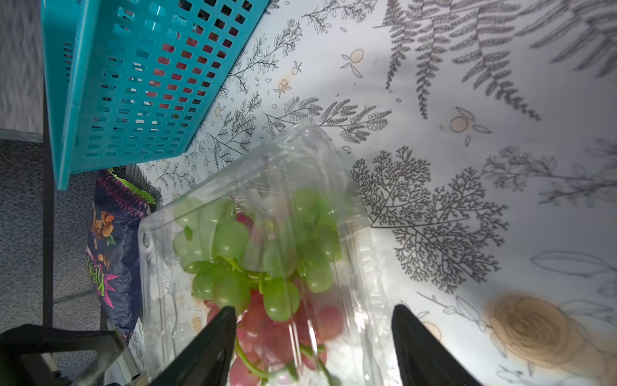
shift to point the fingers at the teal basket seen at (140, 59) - Left 13 centimeters / up 10 centimeters
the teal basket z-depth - 16 centimeters
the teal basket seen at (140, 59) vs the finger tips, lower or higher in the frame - Higher
